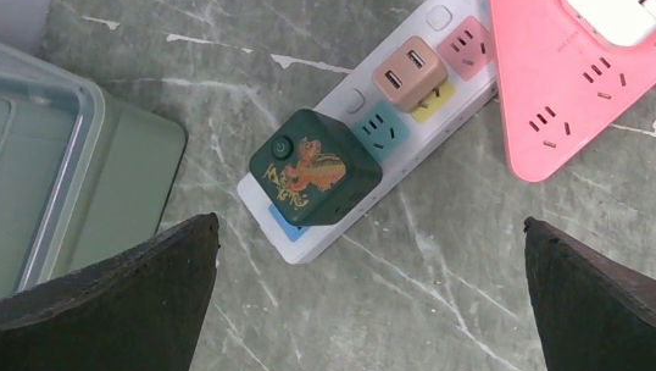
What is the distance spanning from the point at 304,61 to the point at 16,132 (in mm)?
204

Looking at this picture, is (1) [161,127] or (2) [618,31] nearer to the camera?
(2) [618,31]

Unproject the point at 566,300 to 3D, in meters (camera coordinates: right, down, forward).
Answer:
(0.051, 0.025, 0.109)

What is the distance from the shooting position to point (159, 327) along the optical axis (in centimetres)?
11.8

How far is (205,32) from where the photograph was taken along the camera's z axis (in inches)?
18.74

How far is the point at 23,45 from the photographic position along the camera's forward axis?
56.0cm

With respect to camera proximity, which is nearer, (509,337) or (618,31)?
(618,31)

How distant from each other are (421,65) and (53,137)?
242 millimetres

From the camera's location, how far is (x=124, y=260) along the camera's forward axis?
112 millimetres

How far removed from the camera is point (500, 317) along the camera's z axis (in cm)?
35.3

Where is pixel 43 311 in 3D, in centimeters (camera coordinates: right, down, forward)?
(-4.3, 1.9, 8.6)

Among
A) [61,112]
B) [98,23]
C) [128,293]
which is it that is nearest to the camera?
[128,293]

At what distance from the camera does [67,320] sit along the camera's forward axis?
0.284 feet

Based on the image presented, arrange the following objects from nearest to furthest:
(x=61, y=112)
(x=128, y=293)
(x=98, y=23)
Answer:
(x=128, y=293)
(x=61, y=112)
(x=98, y=23)

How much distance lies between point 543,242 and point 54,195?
0.336 m

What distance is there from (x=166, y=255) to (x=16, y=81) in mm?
288

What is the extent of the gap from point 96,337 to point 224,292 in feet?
1.190

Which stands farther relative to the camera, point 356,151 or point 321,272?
point 321,272

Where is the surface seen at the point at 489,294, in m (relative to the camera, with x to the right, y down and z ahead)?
(0.113, 0.076, 0.357)

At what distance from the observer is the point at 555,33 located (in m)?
0.293

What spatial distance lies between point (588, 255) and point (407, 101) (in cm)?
22.5

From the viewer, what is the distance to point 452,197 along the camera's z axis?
37.3 centimetres

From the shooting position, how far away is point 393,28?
400 mm
